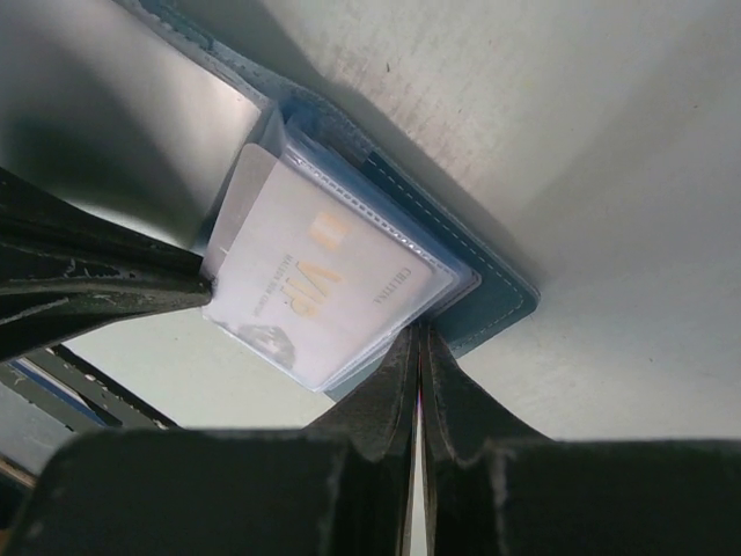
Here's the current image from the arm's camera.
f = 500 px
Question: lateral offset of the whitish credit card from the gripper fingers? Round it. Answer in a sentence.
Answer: With respect to the gripper tips, the lateral displacement of the whitish credit card is 3 cm to the left.

